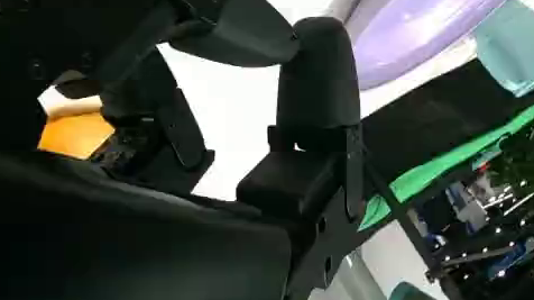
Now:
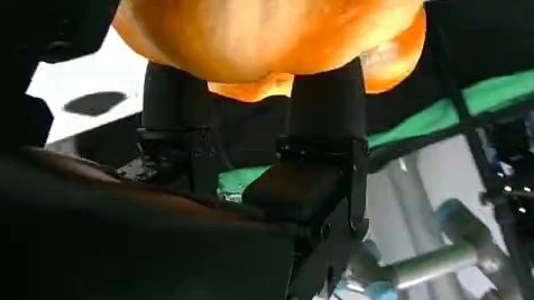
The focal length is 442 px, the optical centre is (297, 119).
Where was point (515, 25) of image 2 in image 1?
[415, 123]
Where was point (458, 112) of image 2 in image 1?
[389, 203]
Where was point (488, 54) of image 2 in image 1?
[400, 150]
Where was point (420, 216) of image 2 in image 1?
out of view
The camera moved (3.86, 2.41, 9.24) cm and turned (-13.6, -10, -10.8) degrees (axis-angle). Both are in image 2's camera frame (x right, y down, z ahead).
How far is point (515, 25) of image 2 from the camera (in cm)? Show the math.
Same point in image 1: (415, 123)
Lens distortion: small
Corrected for the turn = (415, 123) rotated by (13.6, 10, 10.8) degrees = (513, 46)
Shift in y = 46 - 25 = 21 px
Pixels from centre = 46 - 119 = -73 px
Depth = (focal length * move down - pixels from centre * move ahead) / shift = (442 * 2.41 - (-73) * 9.24) / 21 = (1065.22 - (-674.52)) / 21 = 1739.74 / 21 = 82.8 cm
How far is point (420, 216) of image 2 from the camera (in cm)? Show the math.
Same point in image 1: out of view, so can't triangulate
Depth ~ 175.4 cm
